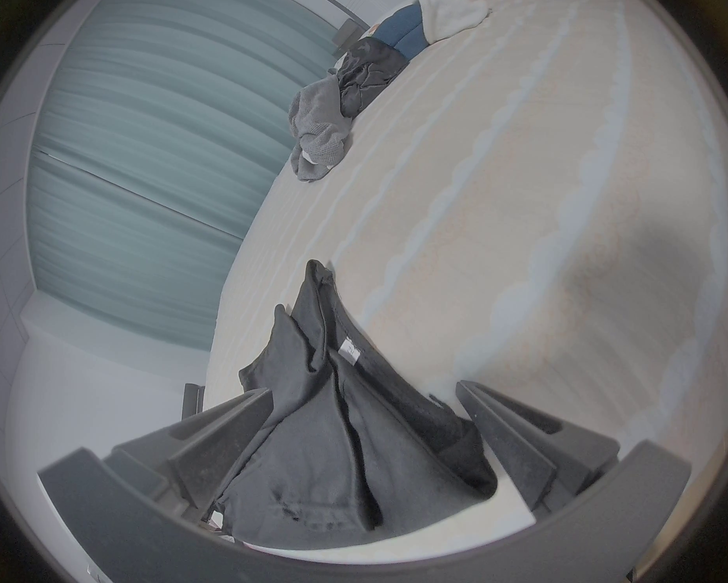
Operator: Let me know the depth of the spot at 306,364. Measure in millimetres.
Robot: 156 mm.
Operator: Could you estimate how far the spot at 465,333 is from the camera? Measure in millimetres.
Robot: 92 mm.
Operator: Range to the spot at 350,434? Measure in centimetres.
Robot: 11.0 cm.
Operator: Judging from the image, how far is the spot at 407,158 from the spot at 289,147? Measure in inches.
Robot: 56.1 in.
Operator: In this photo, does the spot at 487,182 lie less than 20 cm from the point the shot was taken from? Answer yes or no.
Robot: Yes.
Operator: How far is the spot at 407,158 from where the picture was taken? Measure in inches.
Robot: 6.6 in.
